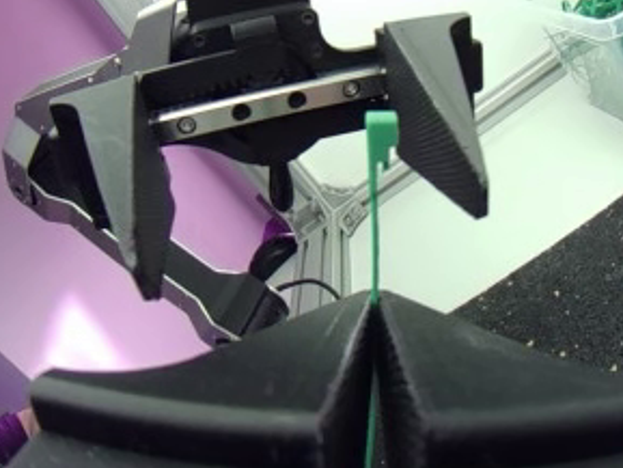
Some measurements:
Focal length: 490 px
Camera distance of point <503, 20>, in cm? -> 68.1
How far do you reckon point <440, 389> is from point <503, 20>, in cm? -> 77.9
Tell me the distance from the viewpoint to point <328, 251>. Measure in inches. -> 28.8
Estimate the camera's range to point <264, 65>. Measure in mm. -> 165
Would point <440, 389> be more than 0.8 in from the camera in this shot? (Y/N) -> Y.
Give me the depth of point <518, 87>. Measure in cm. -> 70.4
